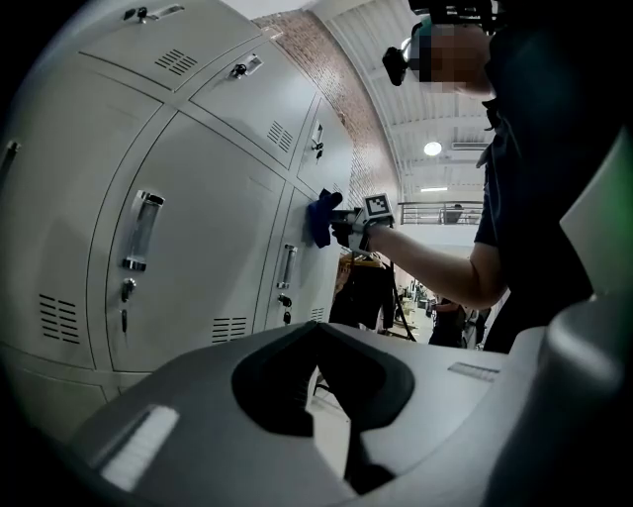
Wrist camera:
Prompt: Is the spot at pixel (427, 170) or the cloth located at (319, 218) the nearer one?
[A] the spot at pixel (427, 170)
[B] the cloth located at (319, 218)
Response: [B]

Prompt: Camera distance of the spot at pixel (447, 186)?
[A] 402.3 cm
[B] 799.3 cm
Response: [A]

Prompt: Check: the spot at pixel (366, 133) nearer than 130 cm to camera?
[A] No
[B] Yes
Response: [A]

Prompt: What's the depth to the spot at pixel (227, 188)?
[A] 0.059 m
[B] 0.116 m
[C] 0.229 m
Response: [C]

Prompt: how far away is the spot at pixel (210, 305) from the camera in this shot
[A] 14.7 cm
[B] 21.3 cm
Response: [B]

